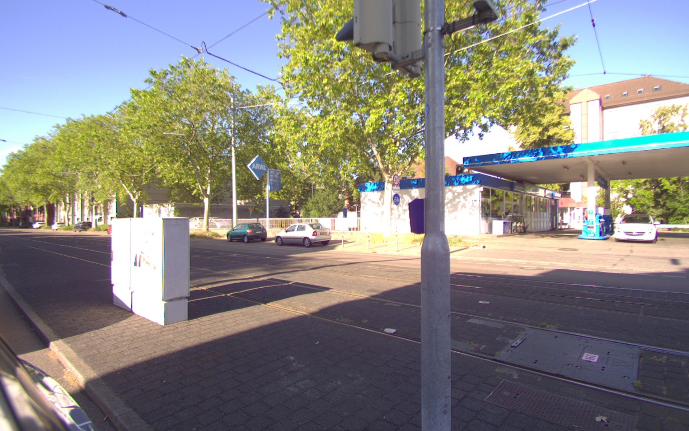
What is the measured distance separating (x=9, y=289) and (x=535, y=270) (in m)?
12.8

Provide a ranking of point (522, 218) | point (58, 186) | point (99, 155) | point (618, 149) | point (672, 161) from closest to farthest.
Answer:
point (618, 149), point (672, 161), point (522, 218), point (99, 155), point (58, 186)

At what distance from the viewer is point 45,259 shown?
534 inches

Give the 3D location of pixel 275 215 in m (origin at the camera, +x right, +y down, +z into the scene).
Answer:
(-9.79, 0.19, 55.34)

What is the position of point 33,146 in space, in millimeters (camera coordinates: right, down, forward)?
(-51063, -11113, 59838)

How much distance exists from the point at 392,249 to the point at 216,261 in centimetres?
941

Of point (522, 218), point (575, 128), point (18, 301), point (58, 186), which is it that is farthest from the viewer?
point (58, 186)

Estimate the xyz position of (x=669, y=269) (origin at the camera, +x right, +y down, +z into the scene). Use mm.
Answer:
(9948, 1618, 10775)

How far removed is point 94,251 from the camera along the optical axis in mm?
17227

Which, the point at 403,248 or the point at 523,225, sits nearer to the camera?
the point at 403,248

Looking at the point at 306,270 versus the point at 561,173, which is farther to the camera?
the point at 561,173

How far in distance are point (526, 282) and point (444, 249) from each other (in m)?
9.99

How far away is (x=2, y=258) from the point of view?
14784 millimetres

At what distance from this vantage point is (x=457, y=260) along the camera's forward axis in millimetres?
13526

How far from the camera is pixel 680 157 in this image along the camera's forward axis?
20.0 meters

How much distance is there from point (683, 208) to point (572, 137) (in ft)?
51.9

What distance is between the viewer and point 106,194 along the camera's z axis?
4459 centimetres

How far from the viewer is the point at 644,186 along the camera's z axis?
141 ft

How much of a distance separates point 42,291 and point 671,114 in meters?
58.5

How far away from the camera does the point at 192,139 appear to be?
29197 mm

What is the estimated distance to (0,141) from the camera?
19.2 meters

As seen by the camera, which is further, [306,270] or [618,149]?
[618,149]

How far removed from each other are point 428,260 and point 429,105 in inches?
480
